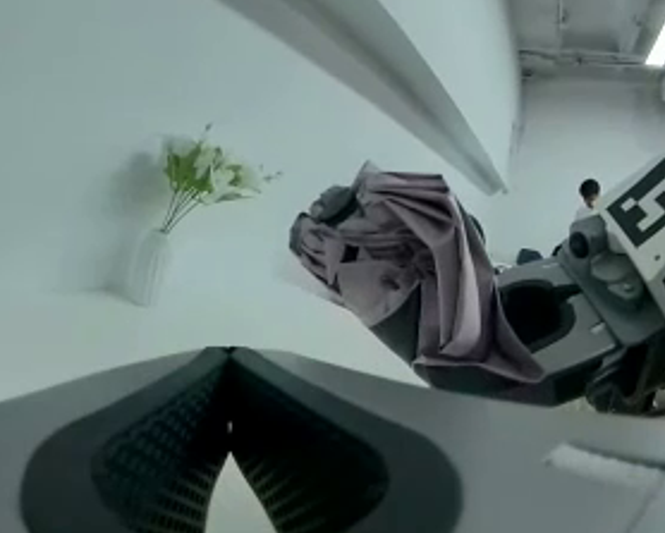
### Find the depth of point (44, 276).
43.4 centimeters

### Tell me the distance from the viewpoint to point (230, 175).
50.0 centimeters

### Please tell me the depth of point (266, 77) as seen from the camera.
69.7 centimeters

### I'd like the distance from the camera to point (113, 115).
44.1 centimeters

